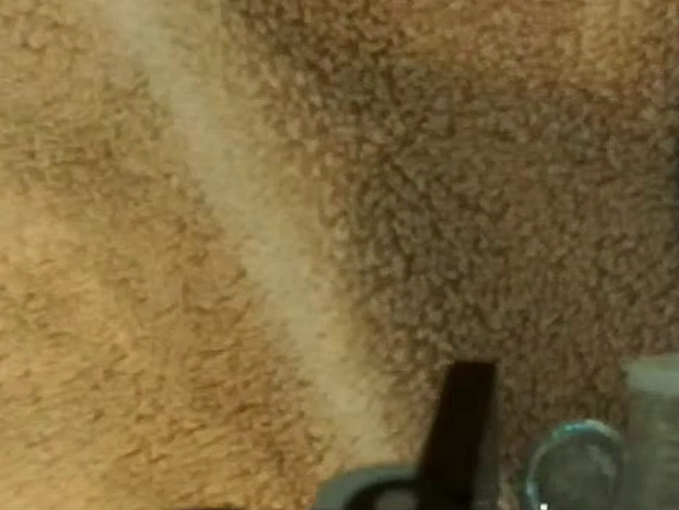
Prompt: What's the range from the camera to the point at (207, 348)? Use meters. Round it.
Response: 0.21 m.

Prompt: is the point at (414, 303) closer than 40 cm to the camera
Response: Yes.

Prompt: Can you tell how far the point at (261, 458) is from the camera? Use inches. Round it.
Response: 8 in.

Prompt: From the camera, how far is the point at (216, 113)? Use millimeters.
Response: 208 mm.

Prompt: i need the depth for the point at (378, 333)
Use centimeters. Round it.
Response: 20 cm.

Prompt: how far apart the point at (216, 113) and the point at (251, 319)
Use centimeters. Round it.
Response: 4 cm.

